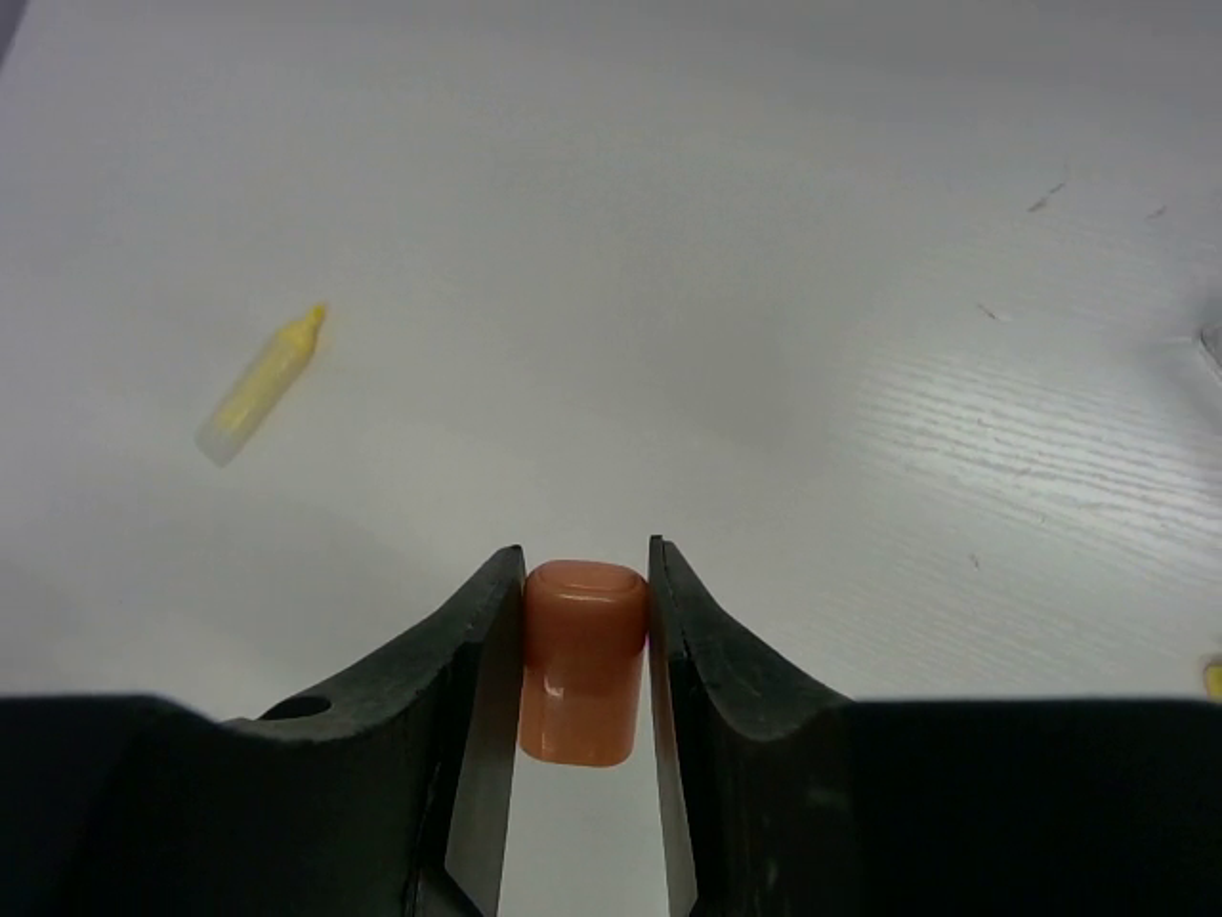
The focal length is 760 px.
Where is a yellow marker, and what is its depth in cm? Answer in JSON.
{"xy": [260, 388], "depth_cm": 41.4}
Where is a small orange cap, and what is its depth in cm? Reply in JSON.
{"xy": [583, 660], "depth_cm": 13.9}
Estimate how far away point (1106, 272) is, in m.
0.305
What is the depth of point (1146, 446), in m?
0.294
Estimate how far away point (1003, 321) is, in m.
0.314
